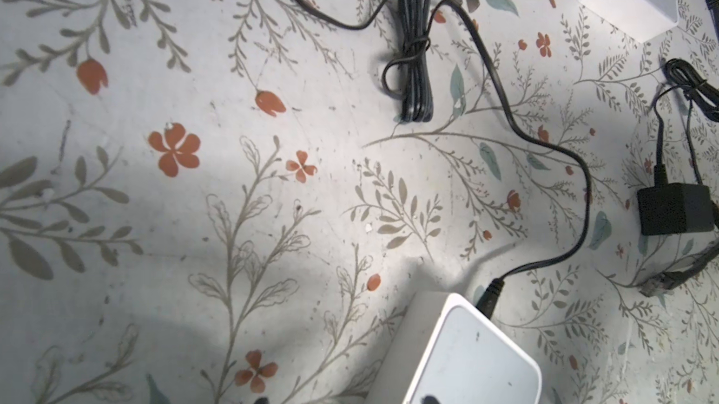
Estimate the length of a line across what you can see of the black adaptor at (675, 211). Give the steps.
Physical span ≈ 3.4 cm
Edges: (673, 183), (677, 233)
Span in pixels = √((677 − 673)² + (233 − 183)²) = 50 px
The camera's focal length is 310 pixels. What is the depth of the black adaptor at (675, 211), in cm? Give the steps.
Depth = focal length × physical span / span in pixels = 310 × 3.4 / 50 = 21.1 cm
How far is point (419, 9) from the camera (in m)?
0.140
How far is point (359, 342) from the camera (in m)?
0.134
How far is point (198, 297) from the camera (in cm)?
10.9
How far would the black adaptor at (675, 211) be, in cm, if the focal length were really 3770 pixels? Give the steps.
Depth = focal length × physical span / span in pixels = 3770 × 3.4 / 50 = 256.4 cm
